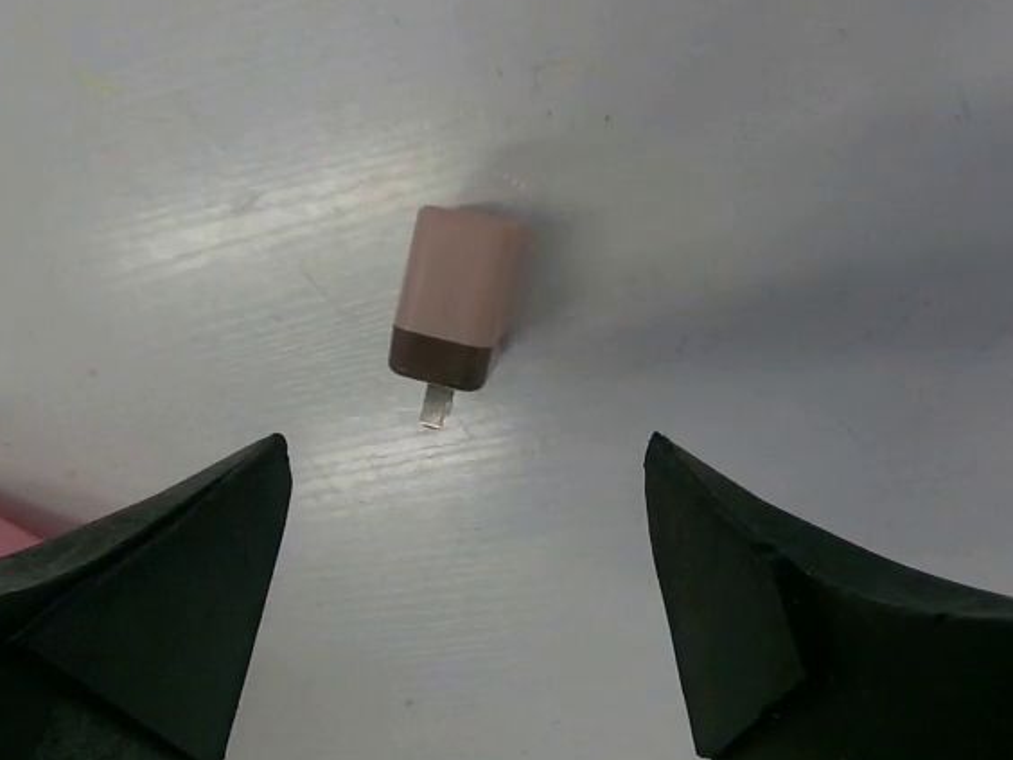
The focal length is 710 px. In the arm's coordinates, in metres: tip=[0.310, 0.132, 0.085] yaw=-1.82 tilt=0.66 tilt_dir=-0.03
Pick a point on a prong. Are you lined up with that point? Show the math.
Prong: pixel (435, 405)
Going straight down, the gripper lands at: (515, 372)
Gap right in the picture ≈ -0.024 m
Gap up in the picture ≈ -0.010 m
Picture right, in the arm's axes = (cos(yaw), sin(yaw)) = (cos(-1.82), sin(-1.82)) = (-0.247, -0.969)
Picture up, in the arm's axes = (-sin(yaw), cos(yaw)) = (0.969, -0.247)
Move = gap right × picture right + gap up × picture up = -0.024 × (-0.247, -0.969) + (-0.010) × (0.969, -0.247) = (-0.004, 0.026) m
New position = tip + move = (0.310, 0.132) + (-0.004, 0.026) = (0.306, 0.158) m
Distance to move = √((-0.004)² + 0.026²) = 0.026 m
Lined up (within 0.02 m)? 0.026 ≥ 0.02, so no
